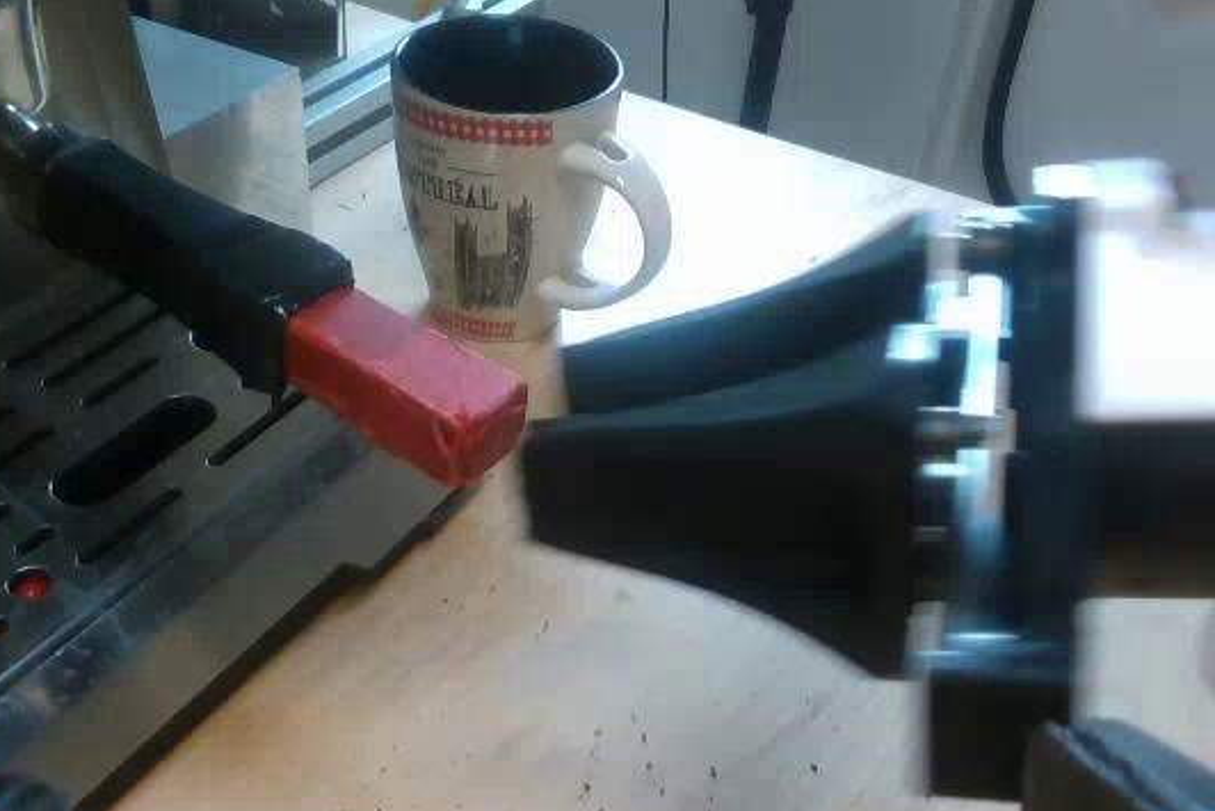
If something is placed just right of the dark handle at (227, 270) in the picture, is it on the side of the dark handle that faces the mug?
yes
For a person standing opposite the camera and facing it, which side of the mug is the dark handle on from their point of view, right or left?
right
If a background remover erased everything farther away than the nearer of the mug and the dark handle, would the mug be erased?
yes
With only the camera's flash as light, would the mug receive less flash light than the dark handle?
yes
